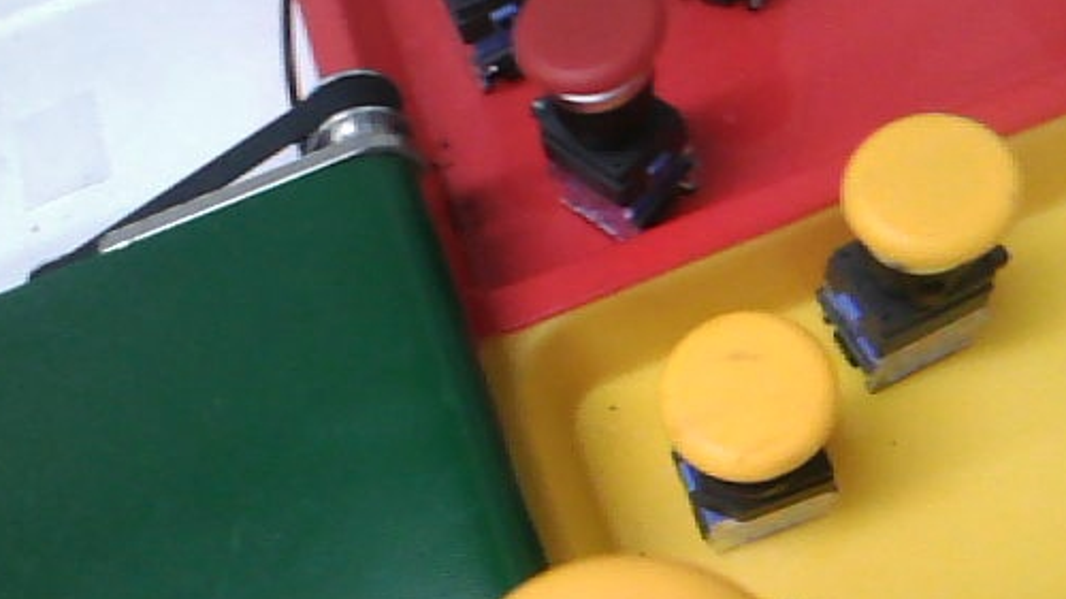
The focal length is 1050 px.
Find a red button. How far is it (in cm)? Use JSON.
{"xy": [589, 28], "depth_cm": 25.5}
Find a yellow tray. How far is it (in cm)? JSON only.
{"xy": [1058, 544], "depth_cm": 27.2}
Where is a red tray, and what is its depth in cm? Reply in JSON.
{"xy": [1011, 28], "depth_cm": 32.9}
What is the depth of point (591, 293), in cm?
28.1
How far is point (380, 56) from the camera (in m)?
0.343
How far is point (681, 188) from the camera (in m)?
0.313
